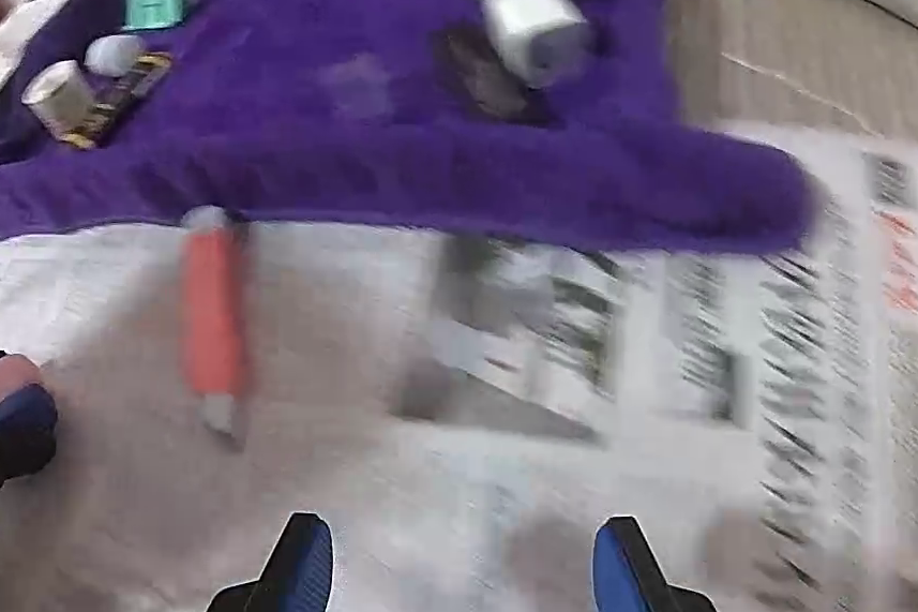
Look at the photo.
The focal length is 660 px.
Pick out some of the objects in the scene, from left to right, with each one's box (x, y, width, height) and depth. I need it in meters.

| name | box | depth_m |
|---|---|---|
| white tape roll | [22, 60, 73, 77] | 0.259 |
| red utility knife | [182, 207, 67, 241] | 0.192 |

